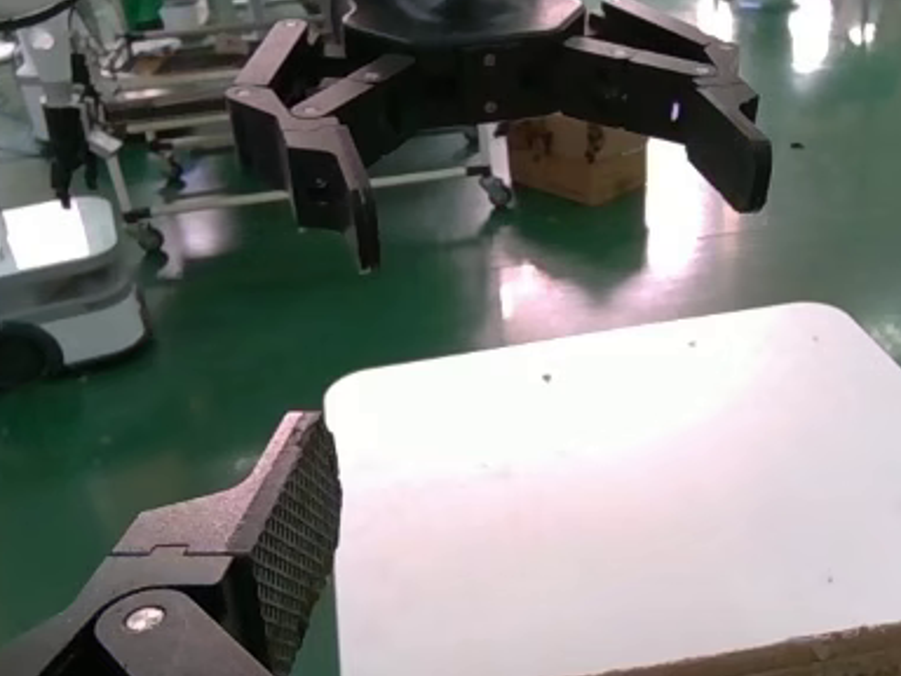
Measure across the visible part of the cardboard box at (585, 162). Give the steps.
Physical size ≈ 42.8 cm
Edges: (509, 144), (644, 177)
Size in pixels = sqrt((644 - 509)^2 + (177 - 144)^2) = 139 px
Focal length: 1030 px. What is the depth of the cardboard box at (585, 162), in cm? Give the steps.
Depth = focal length * physical size / size in pixels = 1030 * 42.8 / 139 = 317.2 cm
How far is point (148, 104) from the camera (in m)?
2.823
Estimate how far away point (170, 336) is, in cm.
244.0
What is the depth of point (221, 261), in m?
2.770
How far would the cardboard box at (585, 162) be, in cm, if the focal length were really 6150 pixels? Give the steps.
Depth = focal length * physical size / size in pixels = 6150 * 42.8 / 139 = 1893.7 cm
